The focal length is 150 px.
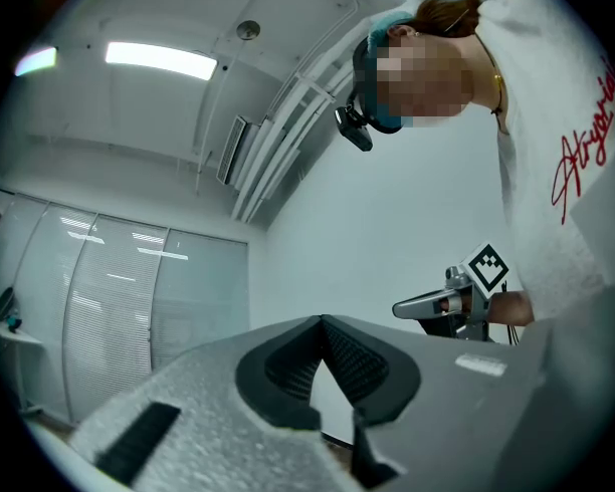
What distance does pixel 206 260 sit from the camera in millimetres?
1805

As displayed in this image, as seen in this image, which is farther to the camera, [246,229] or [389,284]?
[246,229]

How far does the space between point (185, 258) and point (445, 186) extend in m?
2.56

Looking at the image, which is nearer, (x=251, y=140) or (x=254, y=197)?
(x=251, y=140)

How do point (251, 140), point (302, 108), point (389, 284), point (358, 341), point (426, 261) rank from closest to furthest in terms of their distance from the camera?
point (358, 341) < point (426, 261) < point (389, 284) < point (302, 108) < point (251, 140)

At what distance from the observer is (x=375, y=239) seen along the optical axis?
0.93 m

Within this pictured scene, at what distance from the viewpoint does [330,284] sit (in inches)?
45.92

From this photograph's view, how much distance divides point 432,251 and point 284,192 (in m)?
2.09

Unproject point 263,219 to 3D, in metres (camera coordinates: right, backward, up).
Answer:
(-0.795, -2.684, 0.483)

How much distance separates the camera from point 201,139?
1.72 m

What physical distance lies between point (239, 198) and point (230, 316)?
1605mm

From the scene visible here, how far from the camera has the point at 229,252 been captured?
205.6 centimetres

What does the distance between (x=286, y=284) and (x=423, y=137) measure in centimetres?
180.9

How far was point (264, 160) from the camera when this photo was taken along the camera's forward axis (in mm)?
1677

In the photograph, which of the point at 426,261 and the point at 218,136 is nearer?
the point at 426,261

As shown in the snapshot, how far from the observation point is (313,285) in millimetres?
1326

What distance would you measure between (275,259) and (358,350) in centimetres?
202.1

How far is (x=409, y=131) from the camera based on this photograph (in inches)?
30.96

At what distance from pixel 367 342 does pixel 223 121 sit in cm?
267.4

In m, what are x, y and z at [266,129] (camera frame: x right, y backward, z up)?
(-0.454, -1.387, 1.275)

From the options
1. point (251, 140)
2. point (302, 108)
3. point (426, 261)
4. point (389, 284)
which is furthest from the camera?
point (251, 140)

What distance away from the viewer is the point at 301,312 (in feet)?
4.53

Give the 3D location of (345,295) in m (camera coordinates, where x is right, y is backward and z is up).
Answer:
(0.267, -1.032, -0.357)
